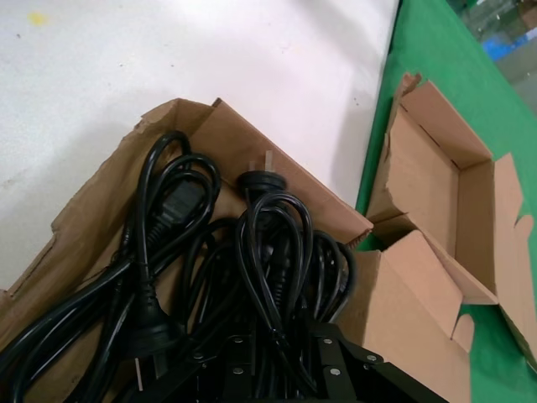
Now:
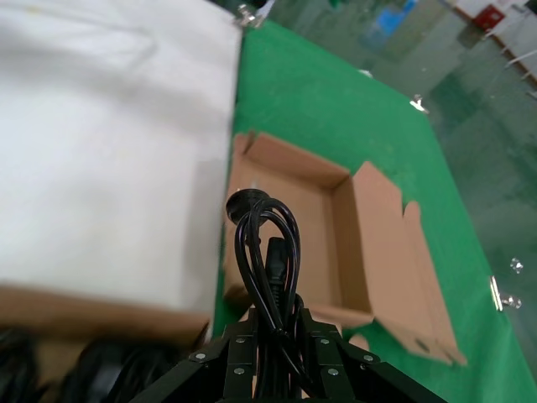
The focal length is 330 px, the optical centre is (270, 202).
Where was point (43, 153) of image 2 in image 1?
[234, 14]
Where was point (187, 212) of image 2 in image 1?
[339, 129]
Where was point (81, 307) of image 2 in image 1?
[274, 159]
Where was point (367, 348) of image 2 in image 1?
[472, 330]
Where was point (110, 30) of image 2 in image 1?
out of view
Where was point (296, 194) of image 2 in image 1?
[431, 158]
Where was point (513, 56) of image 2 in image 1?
out of view
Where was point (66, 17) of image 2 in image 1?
out of view
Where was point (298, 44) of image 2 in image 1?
[452, 19]
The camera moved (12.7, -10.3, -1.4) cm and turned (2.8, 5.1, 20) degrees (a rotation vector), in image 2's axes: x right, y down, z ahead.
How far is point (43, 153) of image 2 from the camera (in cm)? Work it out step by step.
Match in image 1: (234, 14)
Lens distortion: small
Without the rotation = (234, 14) rotated by (-2.8, -5.1, -20) degrees = (146, 59)
Parallax in x = 146 - 43 = 103 px
Pixels from centre = 146 - 270 = -124 px
Depth = (focal length · move right - pixels from centre · move ahead) / parallax = (330 · 12.7 - (-124) · (-1.4)) / 103 = (4191 - 173.6) / 103 = 4017.4 / 103 = 39.0 cm
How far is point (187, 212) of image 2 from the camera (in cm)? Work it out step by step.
Match in image 1: (339, 129)
Lens distortion: small
Without the rotation = (339, 129) rotated by (-2.8, -5.1, -20) degrees = (283, 132)
Parallax in x = 283 - 187 = 96 px
Pixels from centre = 283 - 270 = 13 px
Depth = (focal length · move right - pixels from centre · move ahead) / parallax = (330 · 12.7 - 13 · (-1.4)) / 96 = (4191 - (-18.2)) / 96 = 4209.2 / 96 = 43.8 cm
